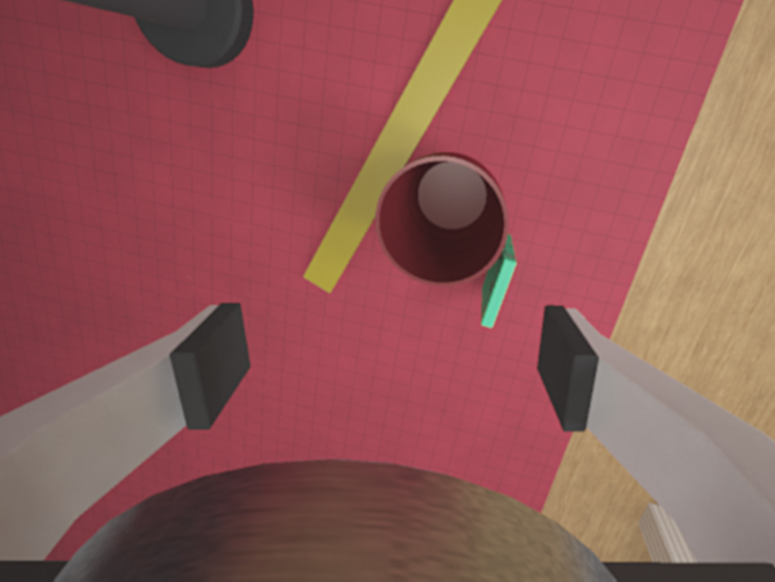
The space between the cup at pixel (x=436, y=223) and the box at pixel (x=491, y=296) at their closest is 1 centimetre.
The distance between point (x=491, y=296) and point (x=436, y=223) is 9 centimetres.
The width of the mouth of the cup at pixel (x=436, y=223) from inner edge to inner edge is 8 centimetres.
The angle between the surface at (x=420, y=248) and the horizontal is 84 deg.
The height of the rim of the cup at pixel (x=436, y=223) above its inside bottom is 9 centimetres.
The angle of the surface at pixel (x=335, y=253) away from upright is 90 deg.
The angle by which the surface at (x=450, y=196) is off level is 0 deg.
